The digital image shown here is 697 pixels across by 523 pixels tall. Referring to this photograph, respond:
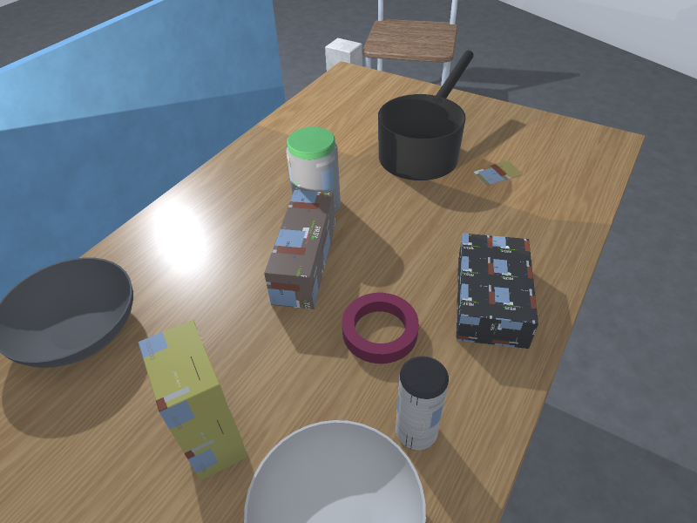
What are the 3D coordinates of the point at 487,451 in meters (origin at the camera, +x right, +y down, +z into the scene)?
(0.171, 0.234, 0.631)

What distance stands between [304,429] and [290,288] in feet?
0.75

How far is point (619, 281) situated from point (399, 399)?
176.4 centimetres

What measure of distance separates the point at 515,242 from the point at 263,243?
1.382ft

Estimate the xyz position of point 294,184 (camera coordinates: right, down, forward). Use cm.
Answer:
(-9.3, -13.4, 89.4)

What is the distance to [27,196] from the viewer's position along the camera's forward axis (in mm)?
1003

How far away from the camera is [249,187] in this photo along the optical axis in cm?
101.4

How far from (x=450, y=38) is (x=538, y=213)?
192.5 cm

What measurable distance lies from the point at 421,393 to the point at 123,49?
0.95m

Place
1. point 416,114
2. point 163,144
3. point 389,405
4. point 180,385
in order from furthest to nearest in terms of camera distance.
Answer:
point 163,144 > point 416,114 > point 389,405 > point 180,385

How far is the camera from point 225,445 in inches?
23.33

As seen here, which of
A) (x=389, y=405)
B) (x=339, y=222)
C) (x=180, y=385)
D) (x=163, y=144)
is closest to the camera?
(x=180, y=385)

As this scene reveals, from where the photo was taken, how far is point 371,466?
0.61 metres

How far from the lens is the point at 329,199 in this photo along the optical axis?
0.86 metres

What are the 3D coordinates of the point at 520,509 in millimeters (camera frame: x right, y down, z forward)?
(485, 699, 1449)

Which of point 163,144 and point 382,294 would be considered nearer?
point 382,294

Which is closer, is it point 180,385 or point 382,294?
point 180,385

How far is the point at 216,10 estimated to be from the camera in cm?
124.2

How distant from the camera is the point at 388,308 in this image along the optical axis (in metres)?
0.78

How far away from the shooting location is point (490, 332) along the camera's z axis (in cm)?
72.0

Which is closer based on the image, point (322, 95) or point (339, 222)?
point (339, 222)

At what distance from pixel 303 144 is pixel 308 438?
18.56 inches

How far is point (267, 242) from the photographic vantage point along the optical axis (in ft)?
2.96
